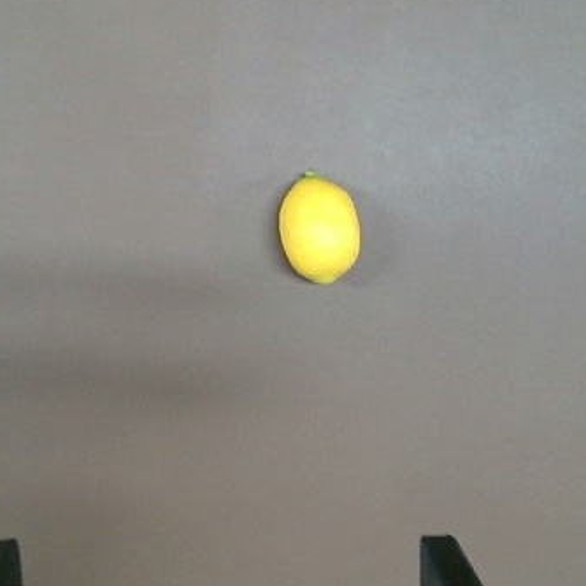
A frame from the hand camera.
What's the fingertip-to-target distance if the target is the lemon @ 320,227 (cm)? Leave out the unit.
37.7
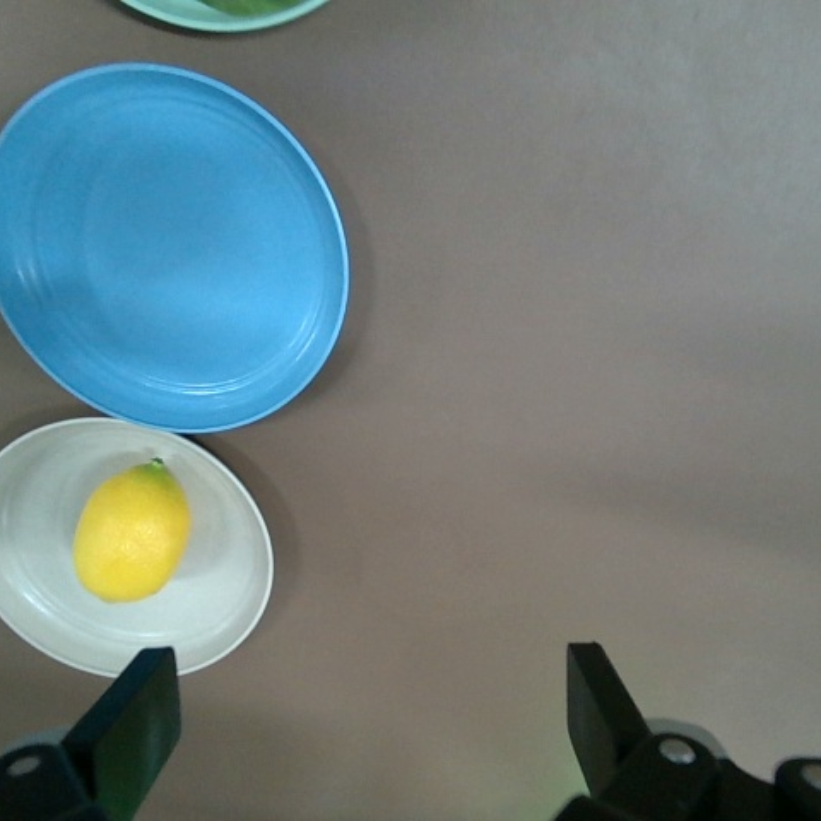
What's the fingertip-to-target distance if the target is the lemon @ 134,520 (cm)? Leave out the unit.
27.5
